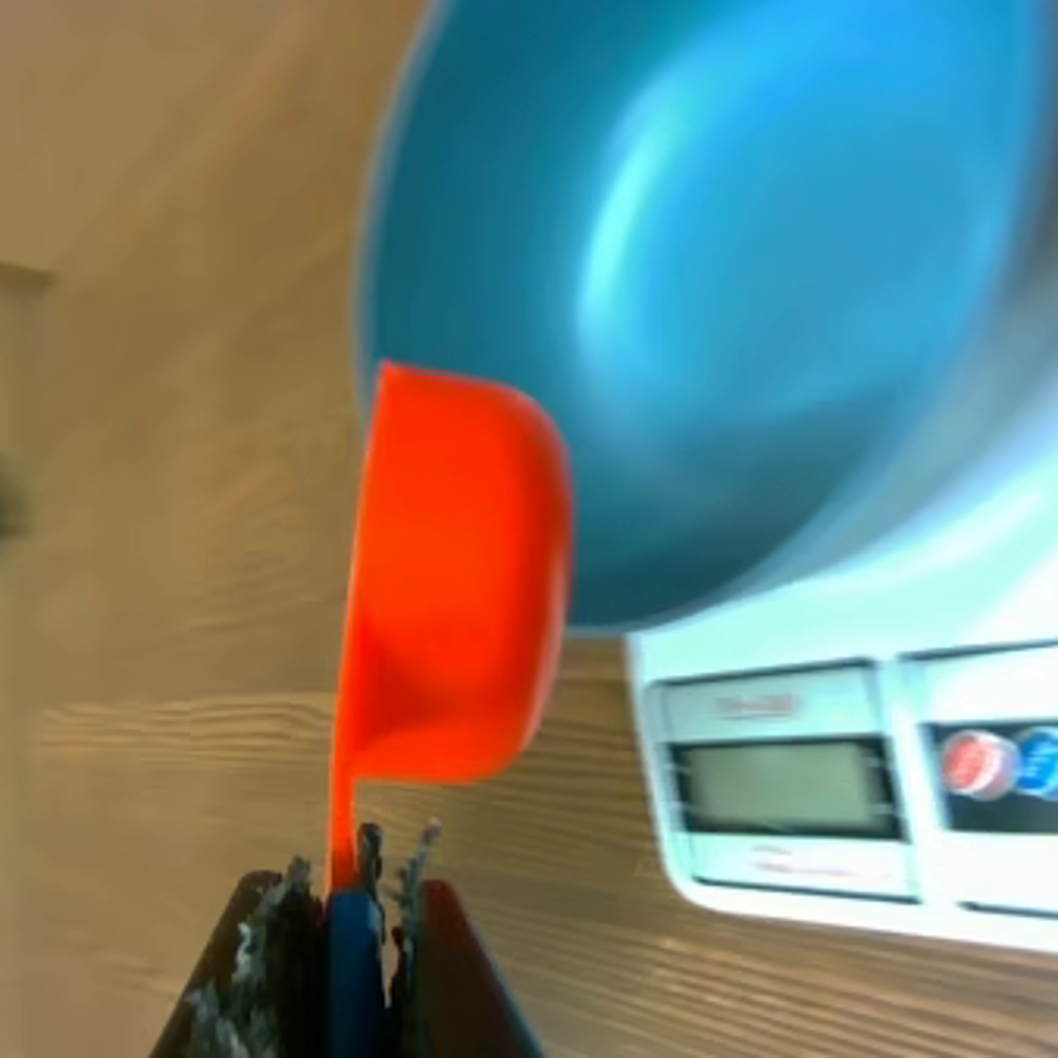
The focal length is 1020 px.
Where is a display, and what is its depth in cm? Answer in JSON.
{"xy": [799, 787], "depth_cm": 24.6}
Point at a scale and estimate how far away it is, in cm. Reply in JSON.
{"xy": [1012, 734], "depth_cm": 20.6}
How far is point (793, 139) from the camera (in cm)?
23.4
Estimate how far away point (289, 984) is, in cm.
7.1
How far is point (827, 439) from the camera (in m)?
0.225
